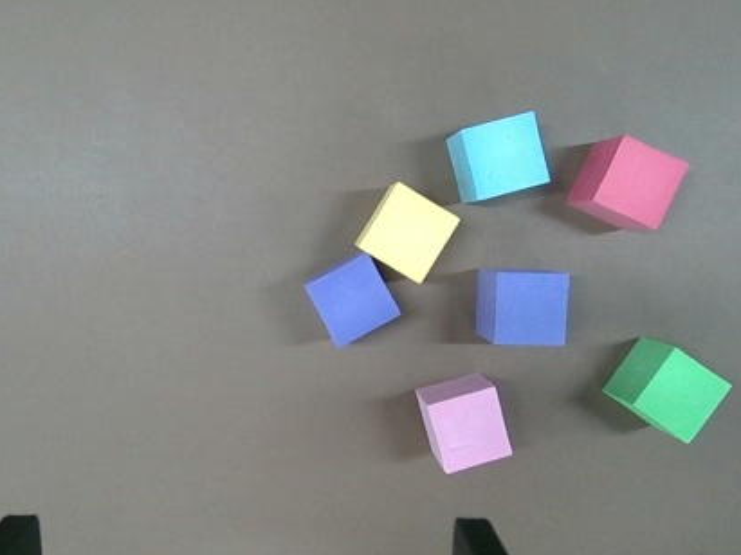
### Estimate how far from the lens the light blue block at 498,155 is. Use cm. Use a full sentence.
The distance between the lens and the light blue block at 498,155 is 57.1 cm.

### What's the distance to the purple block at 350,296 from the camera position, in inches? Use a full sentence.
The purple block at 350,296 lies at roughly 22.9 in from the camera.

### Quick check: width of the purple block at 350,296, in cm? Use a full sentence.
The physical width of the purple block at 350,296 comes out to 5.8 cm.

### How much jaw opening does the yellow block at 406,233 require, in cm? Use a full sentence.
The breadth of the yellow block at 406,233 is about 6.1 cm.

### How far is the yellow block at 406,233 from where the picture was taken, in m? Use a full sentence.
The yellow block at 406,233 has a depth from the camera of 0.576 m.

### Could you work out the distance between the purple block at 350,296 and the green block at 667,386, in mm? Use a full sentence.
Measured point to point, the purple block at 350,296 and the green block at 667,386 are 278 mm apart.

